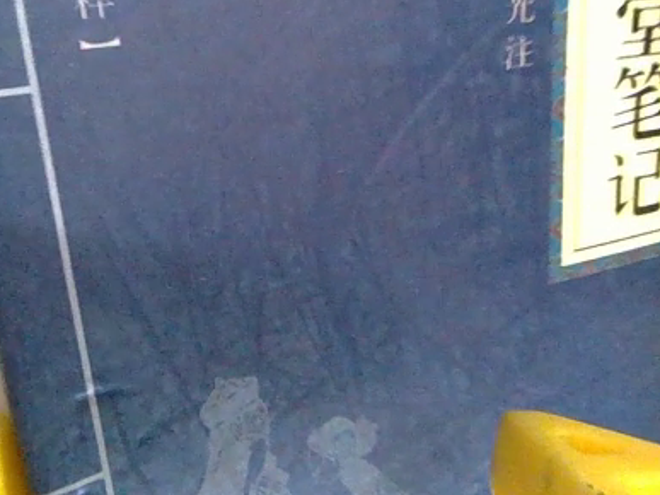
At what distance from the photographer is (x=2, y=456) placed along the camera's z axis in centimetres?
7.8

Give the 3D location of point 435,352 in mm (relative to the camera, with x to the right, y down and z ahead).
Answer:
(16, 16, 110)

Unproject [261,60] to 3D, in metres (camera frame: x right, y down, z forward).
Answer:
(-0.009, -0.024, 0.084)

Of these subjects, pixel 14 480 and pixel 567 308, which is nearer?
pixel 14 480

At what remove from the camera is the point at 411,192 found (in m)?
0.10

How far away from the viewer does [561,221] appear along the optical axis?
11.1 centimetres

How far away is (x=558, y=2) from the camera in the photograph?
98 mm

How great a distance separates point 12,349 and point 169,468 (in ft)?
0.10

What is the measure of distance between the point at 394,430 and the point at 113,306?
5.1 cm

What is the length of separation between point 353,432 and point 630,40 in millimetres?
74

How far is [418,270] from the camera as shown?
10.3cm

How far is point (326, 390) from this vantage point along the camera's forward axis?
0.10 m

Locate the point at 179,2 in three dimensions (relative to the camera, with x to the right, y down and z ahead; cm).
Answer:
(-1.8, -2.9, 7.7)

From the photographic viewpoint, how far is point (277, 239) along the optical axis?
92 millimetres

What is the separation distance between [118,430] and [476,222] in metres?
0.06

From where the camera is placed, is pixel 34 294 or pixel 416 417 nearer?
pixel 34 294

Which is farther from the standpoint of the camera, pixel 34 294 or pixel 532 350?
pixel 532 350

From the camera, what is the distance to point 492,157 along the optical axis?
102mm

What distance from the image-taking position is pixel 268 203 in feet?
0.29

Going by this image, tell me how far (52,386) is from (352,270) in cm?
4.4

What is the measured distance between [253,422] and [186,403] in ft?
0.04
